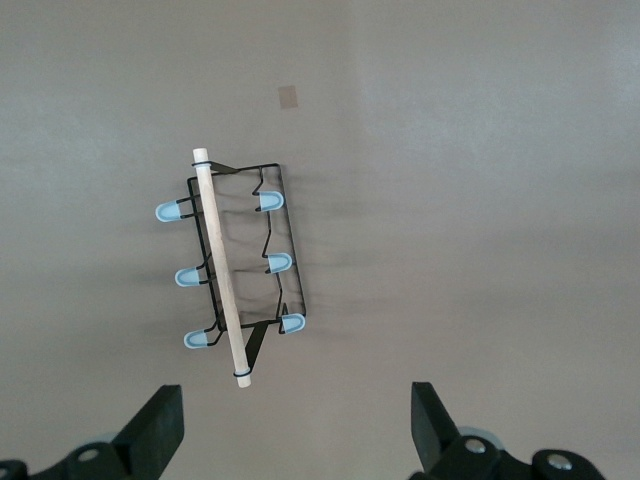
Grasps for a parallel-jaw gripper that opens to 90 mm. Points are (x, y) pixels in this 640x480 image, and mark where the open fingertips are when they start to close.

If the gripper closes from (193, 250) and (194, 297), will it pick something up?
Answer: Yes

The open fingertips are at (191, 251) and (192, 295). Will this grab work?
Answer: Yes

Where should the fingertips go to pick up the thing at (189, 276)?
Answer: [[186, 253], [194, 294]]

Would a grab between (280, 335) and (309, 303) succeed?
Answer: No

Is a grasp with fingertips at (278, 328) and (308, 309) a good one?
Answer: No

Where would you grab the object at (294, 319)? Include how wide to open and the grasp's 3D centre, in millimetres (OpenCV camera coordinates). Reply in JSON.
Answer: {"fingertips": [[274, 302], [310, 331]], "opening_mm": 66, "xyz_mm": [-43, 102, 545]}

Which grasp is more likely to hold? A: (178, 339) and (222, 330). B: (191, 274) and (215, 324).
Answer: A

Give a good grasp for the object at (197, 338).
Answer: [[185, 324], [217, 345]]

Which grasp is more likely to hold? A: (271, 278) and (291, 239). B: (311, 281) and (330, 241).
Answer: A

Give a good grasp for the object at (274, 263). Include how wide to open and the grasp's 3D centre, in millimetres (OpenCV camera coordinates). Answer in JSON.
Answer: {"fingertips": [[280, 244], [281, 274]], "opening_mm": 42, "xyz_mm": [-56, 20, 523]}

